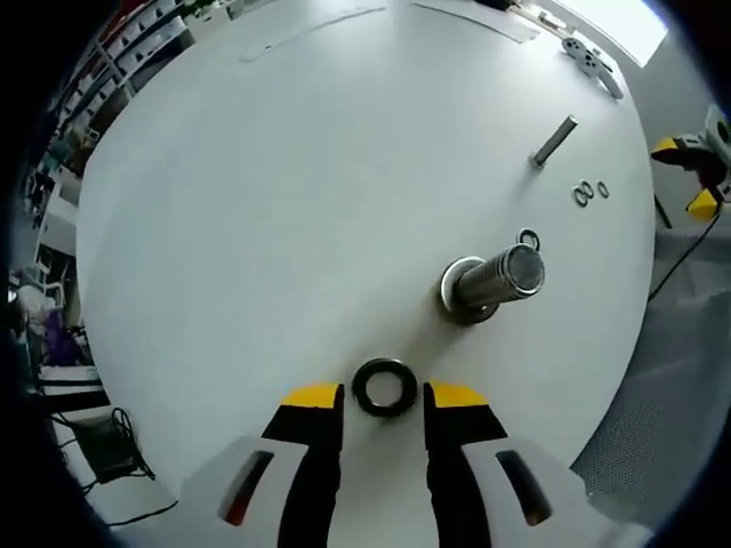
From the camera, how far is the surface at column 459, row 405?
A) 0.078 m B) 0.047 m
A)
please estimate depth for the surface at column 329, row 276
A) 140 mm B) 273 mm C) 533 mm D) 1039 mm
A)
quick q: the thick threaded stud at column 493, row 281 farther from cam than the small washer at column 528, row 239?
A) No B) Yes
A)
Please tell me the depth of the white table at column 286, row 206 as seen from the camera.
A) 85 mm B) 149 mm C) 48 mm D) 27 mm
B)
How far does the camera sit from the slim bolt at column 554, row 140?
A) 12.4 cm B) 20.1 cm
A)
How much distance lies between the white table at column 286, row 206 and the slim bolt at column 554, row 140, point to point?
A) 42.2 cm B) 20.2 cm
B)
